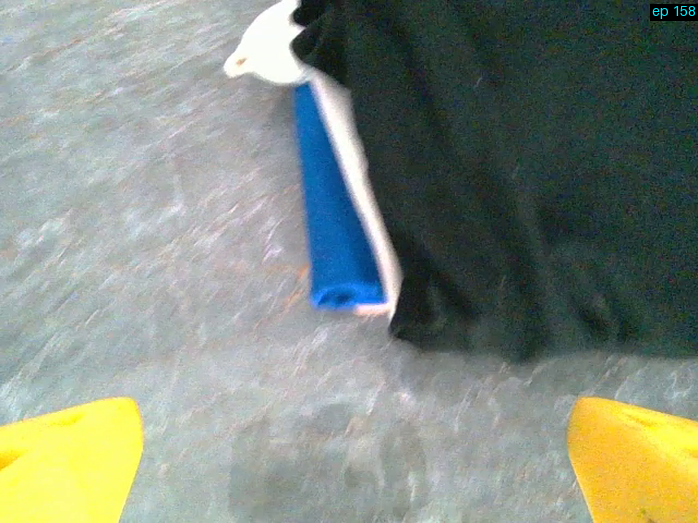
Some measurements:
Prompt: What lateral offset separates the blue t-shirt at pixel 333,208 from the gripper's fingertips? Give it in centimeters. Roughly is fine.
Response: left: 1 centimeter

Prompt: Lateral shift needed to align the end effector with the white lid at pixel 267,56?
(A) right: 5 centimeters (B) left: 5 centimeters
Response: B

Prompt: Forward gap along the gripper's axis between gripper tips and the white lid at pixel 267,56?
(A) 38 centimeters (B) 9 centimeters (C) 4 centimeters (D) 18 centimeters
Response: D

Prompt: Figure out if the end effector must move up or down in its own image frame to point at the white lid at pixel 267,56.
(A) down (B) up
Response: B

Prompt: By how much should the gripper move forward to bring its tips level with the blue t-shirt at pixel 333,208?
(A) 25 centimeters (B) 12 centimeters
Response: B

